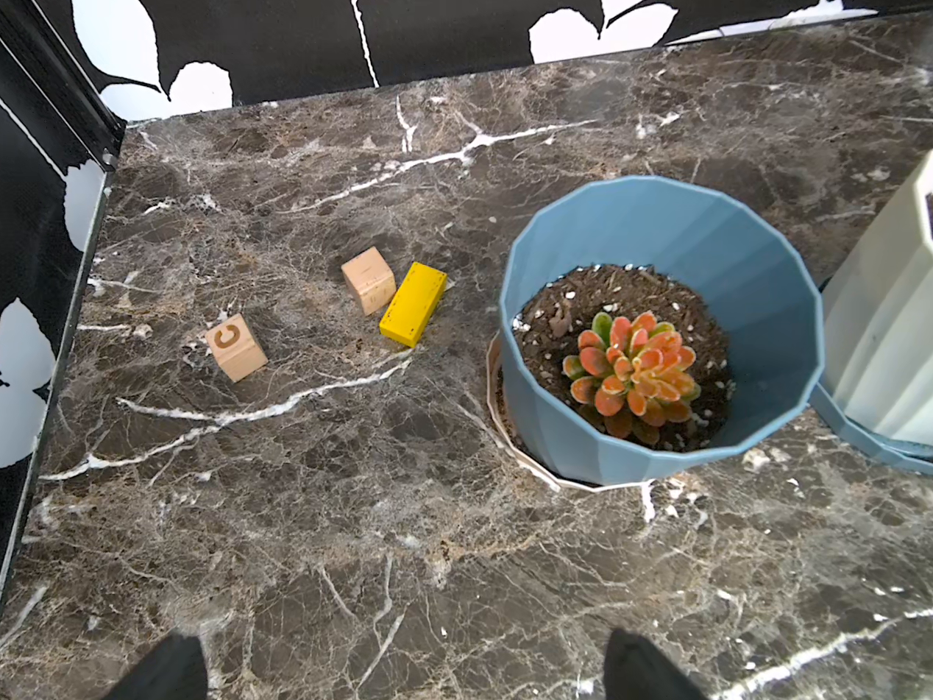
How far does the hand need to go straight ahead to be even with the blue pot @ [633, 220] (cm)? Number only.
21.3
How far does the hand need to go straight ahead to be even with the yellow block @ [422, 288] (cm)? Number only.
29.5
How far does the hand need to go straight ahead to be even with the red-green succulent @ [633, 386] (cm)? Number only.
15.1
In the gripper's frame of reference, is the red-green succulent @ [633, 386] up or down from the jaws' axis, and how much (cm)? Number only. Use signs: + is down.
2.5
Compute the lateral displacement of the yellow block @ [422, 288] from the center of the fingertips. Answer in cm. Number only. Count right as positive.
1.5
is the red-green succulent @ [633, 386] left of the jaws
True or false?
False
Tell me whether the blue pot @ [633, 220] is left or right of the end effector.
right
